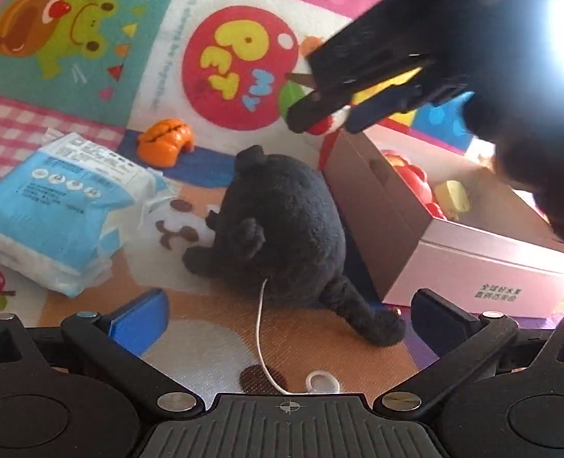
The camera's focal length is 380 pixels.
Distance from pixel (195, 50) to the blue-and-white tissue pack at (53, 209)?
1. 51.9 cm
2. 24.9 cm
2
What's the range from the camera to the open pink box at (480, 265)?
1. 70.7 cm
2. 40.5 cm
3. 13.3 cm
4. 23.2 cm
4
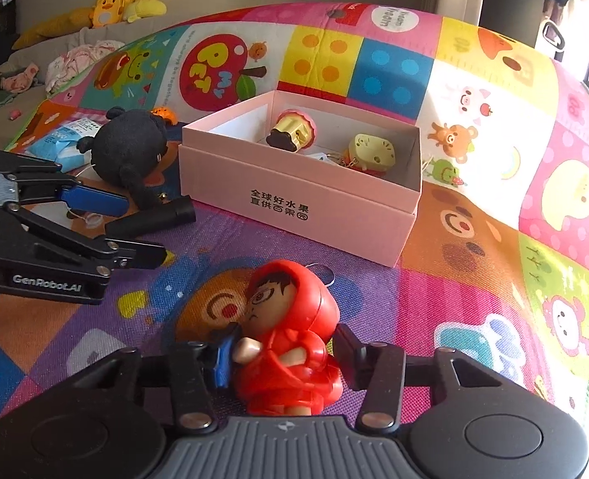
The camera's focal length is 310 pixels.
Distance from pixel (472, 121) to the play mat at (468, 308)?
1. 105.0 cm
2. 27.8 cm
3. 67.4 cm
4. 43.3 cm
2
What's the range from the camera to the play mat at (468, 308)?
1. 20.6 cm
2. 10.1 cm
1
